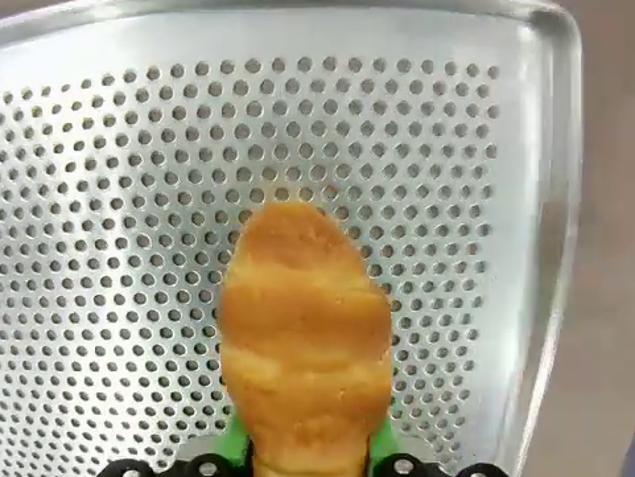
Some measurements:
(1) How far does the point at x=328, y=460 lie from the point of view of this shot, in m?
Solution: around 0.105 metres
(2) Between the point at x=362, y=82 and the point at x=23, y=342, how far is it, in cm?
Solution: around 16.2 centimetres
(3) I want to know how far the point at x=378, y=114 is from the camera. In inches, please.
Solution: around 6.1 inches
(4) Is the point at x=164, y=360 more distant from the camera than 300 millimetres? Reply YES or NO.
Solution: NO
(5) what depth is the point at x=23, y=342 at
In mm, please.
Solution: around 165 millimetres
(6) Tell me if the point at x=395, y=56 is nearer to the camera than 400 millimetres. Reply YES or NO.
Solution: YES
